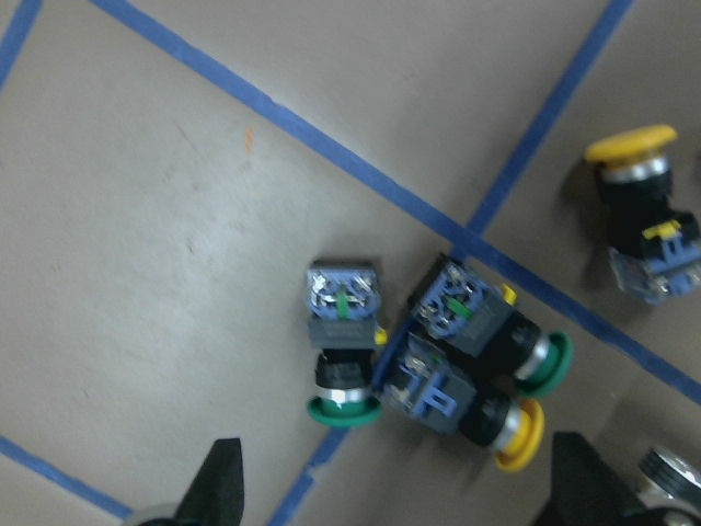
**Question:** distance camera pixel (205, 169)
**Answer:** 25.9 cm.

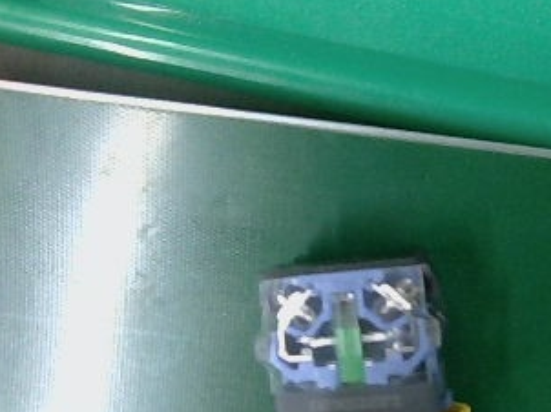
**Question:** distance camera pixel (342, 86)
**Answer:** 23.3 cm.

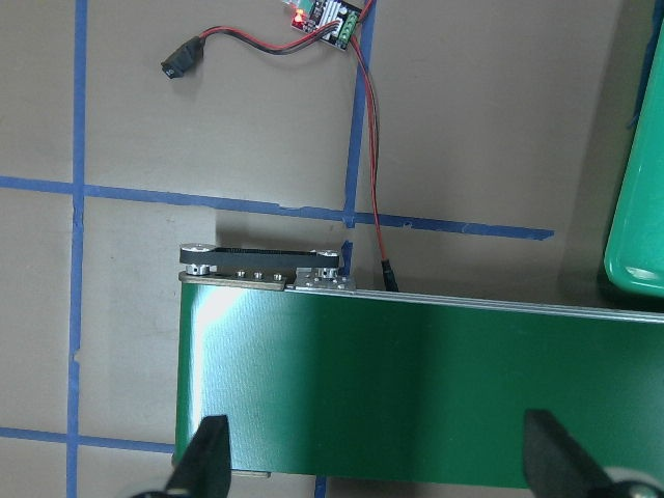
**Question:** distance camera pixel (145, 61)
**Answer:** 40.6 cm.

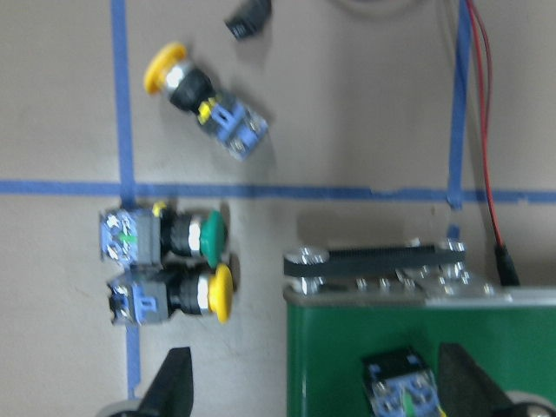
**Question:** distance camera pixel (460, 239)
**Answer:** 30.3 cm.

